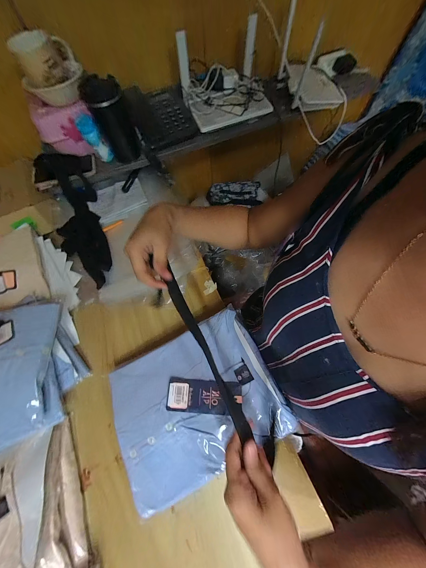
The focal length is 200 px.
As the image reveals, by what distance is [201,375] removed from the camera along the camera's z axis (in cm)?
33.0

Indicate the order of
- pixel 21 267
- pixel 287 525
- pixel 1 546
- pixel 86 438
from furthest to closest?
pixel 21 267, pixel 86 438, pixel 1 546, pixel 287 525

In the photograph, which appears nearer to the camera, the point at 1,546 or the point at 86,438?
the point at 1,546

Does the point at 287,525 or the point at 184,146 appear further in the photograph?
the point at 184,146

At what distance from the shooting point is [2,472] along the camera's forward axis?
0.307m

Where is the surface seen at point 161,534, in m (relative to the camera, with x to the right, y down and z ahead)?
(-0.080, 0.389, 0.309)

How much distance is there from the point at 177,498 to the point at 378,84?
153.5 cm

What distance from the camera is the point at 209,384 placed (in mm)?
322

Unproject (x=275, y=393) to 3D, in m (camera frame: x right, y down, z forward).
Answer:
(0.097, 0.169, 0.308)

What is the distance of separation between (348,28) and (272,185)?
57.6cm

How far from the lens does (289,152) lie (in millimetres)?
1000

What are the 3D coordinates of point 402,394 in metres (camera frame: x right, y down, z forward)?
(0.145, 0.084, 0.152)

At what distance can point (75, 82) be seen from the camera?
0.423 meters

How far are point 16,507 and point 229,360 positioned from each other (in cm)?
35.9

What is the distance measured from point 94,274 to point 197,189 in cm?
75.3

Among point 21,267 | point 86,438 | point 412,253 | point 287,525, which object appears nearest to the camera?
point 412,253

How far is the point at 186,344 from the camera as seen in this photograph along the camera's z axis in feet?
1.173

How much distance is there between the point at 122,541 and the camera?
0.993ft

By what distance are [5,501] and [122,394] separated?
7.61 inches

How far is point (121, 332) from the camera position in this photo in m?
0.444

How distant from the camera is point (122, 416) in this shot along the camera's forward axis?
326 millimetres

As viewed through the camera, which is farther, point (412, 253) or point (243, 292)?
point (243, 292)

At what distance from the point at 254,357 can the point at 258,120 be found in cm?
66.8
